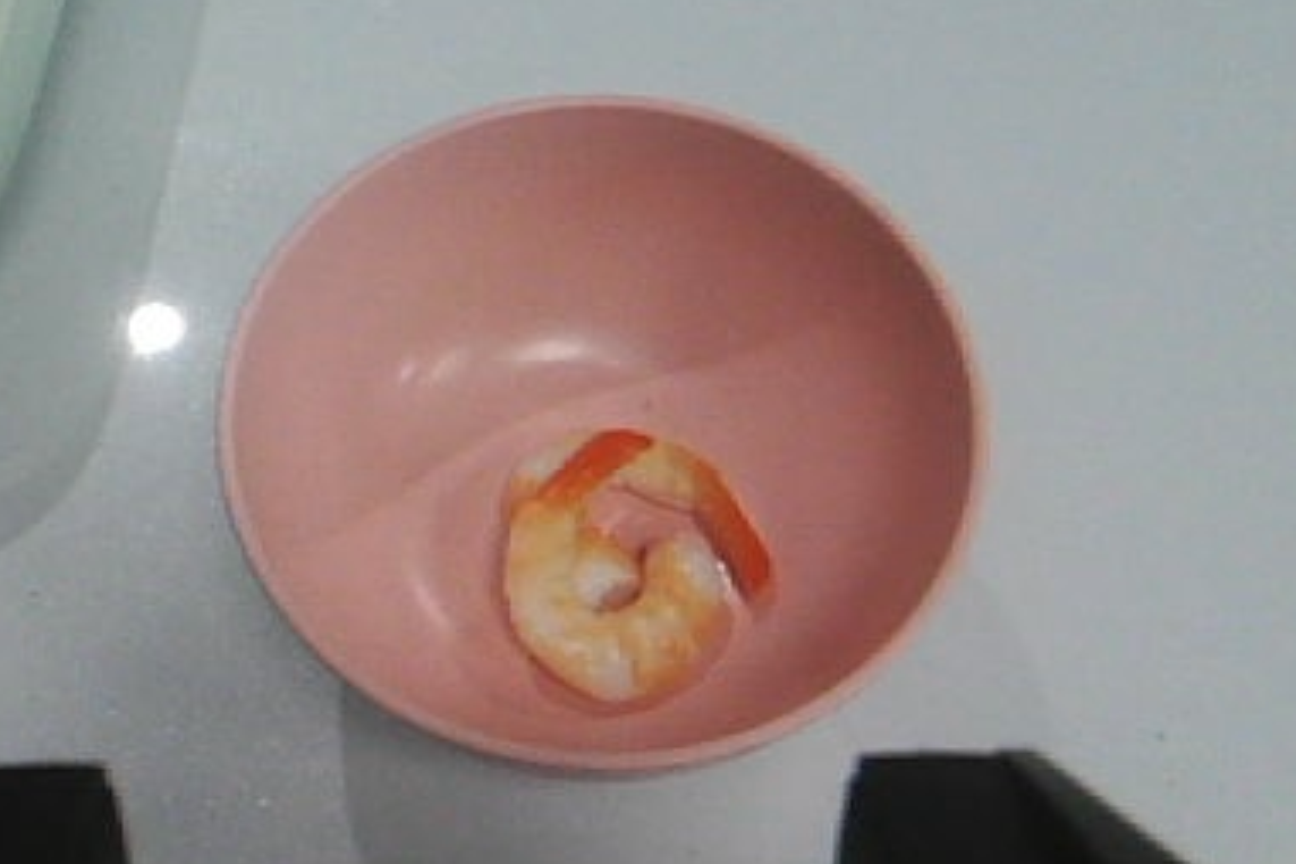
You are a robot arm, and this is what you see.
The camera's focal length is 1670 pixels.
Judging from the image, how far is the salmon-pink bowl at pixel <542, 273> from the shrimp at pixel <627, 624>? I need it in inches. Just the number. 2.9
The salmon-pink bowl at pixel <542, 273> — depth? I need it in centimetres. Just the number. 34.1
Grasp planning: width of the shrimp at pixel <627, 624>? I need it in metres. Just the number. 0.050
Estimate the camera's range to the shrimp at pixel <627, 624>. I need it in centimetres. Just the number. 31.7
